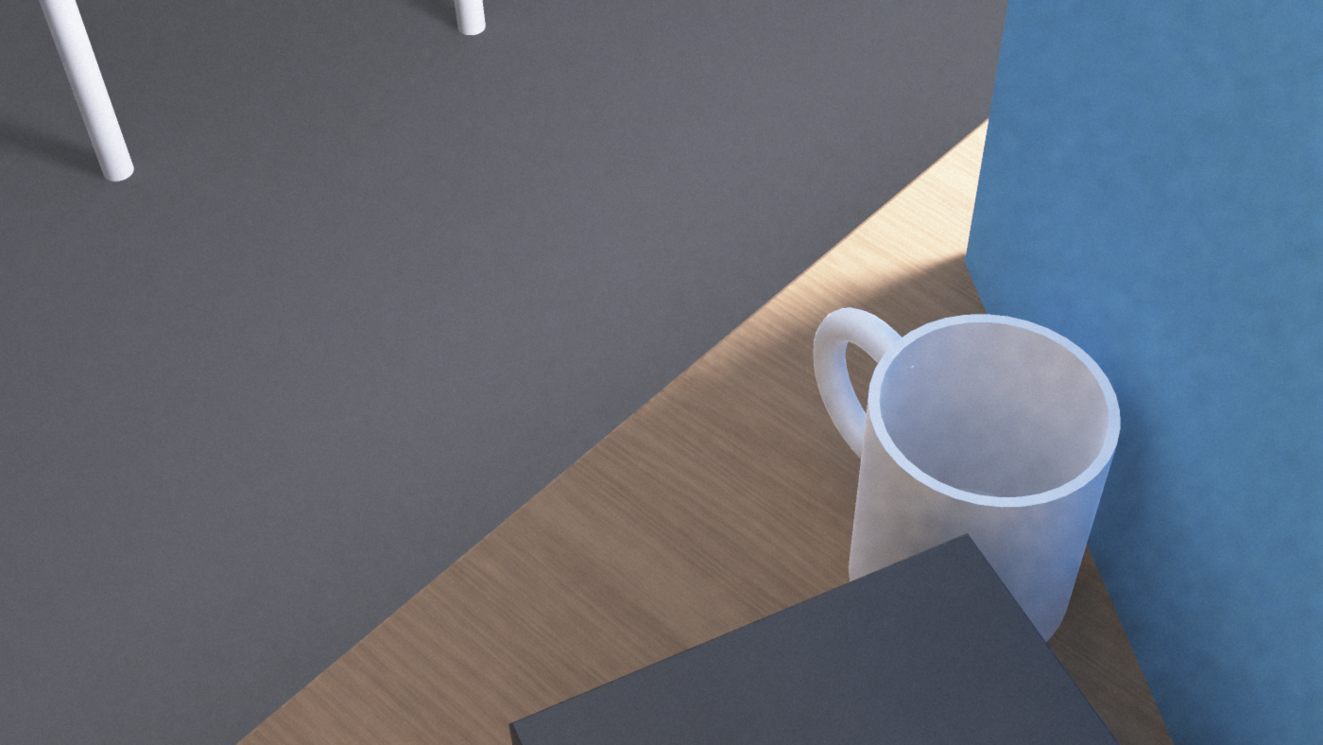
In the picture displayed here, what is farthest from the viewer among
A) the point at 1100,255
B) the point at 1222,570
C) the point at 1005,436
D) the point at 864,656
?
the point at 1005,436

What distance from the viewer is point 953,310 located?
57.4 centimetres

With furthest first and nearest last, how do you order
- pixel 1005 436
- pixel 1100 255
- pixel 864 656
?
pixel 1005 436, pixel 1100 255, pixel 864 656

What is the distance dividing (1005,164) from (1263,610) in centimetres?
18.4

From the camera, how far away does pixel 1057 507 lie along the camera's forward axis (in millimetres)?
425

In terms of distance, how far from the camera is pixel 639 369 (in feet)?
4.553

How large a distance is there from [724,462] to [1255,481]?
18.6cm

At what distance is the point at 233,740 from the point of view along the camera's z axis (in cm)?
117.0

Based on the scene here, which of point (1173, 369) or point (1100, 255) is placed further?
point (1100, 255)

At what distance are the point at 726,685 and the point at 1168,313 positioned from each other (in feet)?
0.493

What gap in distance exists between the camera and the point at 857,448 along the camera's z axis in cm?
50.9

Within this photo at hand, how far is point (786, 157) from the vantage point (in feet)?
5.101

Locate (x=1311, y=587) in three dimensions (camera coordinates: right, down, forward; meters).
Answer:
(0.145, 0.048, 0.370)

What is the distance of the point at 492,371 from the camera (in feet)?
4.559

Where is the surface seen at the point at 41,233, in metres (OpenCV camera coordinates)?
(-0.563, -0.126, 1.508)

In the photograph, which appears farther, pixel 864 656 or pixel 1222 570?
pixel 1222 570

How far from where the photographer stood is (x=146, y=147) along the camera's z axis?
5.192 feet

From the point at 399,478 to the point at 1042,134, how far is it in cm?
90.0

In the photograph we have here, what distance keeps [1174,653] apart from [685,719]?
0.518ft

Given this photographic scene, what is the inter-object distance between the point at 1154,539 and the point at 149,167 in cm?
129.0

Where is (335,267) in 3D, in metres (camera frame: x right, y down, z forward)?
(-0.290, -0.093, 1.473)

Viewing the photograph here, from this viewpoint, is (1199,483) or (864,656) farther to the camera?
(1199,483)

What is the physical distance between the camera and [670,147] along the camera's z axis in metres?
1.567
